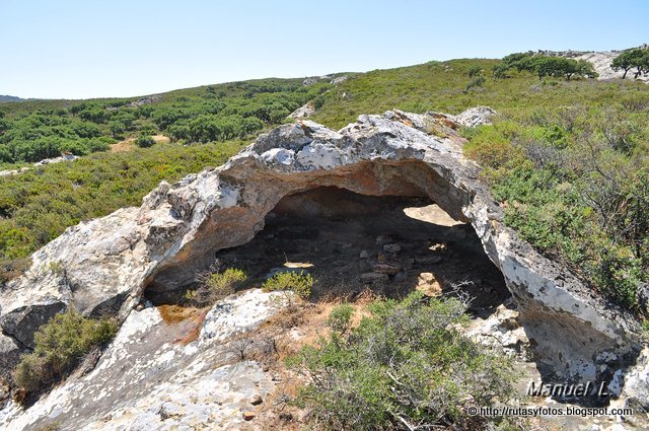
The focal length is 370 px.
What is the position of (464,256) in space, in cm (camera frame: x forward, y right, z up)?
(1248, 472, -136)

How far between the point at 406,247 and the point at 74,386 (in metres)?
11.1

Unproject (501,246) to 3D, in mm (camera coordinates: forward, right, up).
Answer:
(7703, 3667, -651)

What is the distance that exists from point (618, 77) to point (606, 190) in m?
55.4

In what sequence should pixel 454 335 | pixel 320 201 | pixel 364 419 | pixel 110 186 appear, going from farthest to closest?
pixel 110 186 → pixel 320 201 → pixel 454 335 → pixel 364 419

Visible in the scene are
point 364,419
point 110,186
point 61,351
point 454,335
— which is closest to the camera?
point 364,419

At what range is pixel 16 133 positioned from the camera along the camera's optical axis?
54.0 meters

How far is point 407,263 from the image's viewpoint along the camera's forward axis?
12.6m

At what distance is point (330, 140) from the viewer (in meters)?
11.3

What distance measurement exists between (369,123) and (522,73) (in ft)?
159

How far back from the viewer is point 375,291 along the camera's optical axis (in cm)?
1122

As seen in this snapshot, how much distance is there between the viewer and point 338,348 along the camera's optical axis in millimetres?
7125

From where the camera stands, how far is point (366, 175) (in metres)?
12.6

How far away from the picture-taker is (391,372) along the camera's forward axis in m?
6.30

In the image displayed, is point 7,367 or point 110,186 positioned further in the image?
point 110,186

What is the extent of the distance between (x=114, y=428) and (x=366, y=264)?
27.1 ft

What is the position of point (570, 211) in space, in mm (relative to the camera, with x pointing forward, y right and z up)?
(7801, 5160, 85)

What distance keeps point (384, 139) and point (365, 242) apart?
5113 mm

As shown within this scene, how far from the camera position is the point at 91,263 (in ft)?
40.4

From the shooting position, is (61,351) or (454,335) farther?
(61,351)

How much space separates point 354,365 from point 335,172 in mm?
6716

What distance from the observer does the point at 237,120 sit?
51969mm

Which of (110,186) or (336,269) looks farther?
(110,186)
